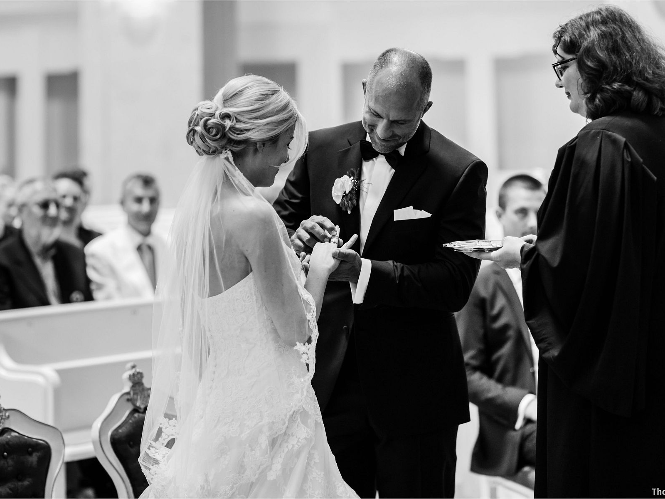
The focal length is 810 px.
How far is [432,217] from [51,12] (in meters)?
10.1

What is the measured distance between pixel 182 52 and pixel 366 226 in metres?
7.22

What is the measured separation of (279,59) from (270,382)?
8.75 metres

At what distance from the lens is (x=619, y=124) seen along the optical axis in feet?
8.07

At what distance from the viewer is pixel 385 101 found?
2.71 metres

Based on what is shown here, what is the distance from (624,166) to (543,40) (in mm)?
7910

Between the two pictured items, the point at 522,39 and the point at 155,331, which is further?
the point at 522,39

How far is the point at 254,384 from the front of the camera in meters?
2.38

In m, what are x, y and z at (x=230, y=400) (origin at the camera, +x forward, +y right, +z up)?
(2.37, -0.30, -0.44)

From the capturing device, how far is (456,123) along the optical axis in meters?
10.1

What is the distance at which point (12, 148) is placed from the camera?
38.2ft

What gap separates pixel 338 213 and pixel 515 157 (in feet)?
24.4

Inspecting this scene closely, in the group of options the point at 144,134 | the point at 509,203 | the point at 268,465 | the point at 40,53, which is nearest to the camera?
the point at 268,465

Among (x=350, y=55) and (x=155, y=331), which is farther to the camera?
(x=350, y=55)

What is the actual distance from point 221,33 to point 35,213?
463 cm

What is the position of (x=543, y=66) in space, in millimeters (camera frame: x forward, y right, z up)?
(10009, 2621, 2265)

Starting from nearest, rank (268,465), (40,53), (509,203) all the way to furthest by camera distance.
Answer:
(268,465), (509,203), (40,53)

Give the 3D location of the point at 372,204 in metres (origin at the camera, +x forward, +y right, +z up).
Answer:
(2.89, 0.14, 0.16)

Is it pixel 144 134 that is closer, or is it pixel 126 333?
pixel 126 333

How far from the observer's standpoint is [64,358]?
190 inches

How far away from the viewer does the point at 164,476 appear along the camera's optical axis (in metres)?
2.44

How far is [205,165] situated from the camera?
2446 millimetres

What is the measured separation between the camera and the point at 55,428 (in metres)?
3.27
